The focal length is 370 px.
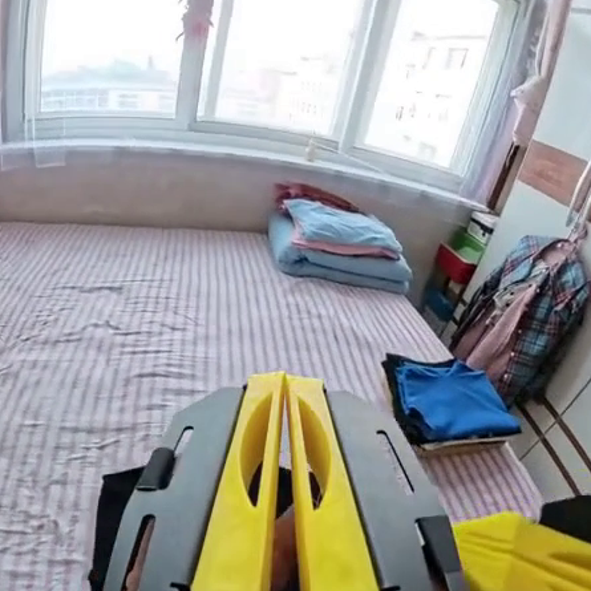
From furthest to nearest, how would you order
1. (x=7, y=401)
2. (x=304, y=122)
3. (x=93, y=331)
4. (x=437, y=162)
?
(x=437, y=162) > (x=304, y=122) > (x=93, y=331) > (x=7, y=401)

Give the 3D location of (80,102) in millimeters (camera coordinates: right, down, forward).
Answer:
(-1080, -1061, 1653)

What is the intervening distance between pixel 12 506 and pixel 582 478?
6.706 ft

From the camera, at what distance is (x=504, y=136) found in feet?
6.92

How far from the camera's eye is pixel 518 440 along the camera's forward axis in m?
1.64

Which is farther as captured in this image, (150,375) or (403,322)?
(403,322)

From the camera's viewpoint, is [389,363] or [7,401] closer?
[7,401]

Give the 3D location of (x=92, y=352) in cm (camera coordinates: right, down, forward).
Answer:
(-58.6, 14.5, 97.1)

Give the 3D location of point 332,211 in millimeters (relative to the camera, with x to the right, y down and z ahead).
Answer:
(175, -397, 1761)

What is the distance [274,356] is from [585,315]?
138.7 centimetres

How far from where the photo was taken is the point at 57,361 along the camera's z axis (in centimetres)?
90.6

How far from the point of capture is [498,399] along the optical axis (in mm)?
1016

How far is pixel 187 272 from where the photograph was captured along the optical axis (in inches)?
57.35

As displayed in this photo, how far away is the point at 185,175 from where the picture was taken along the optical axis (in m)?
1.75

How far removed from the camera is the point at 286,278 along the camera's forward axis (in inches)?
62.19

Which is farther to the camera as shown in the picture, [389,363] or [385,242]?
[385,242]

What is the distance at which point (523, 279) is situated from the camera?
157.2 cm

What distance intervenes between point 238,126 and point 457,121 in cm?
142.4

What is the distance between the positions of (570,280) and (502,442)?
86.8cm

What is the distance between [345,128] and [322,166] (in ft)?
1.38

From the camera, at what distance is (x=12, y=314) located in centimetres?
102.1

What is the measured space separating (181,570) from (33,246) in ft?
5.82

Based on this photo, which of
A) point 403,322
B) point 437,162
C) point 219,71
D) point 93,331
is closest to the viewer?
point 93,331
